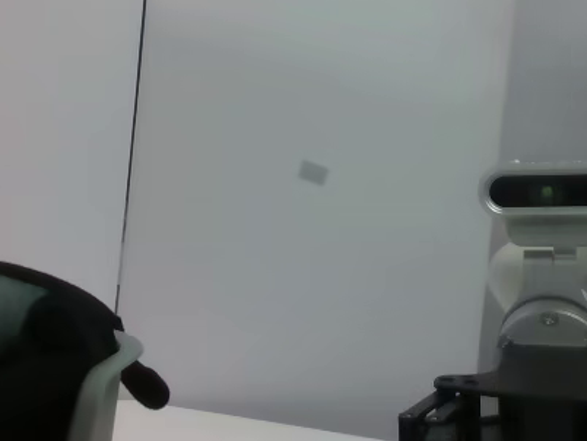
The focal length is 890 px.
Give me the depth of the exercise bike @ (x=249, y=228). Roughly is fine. No exercise bike visible.
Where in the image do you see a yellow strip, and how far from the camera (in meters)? Yellow strip not found.
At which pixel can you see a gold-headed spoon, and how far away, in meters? Not found.
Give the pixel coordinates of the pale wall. (x=308, y=40)
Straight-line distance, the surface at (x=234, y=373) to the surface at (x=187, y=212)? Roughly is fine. 0.17 m.
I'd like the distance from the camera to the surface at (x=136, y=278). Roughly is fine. 0.94 m.
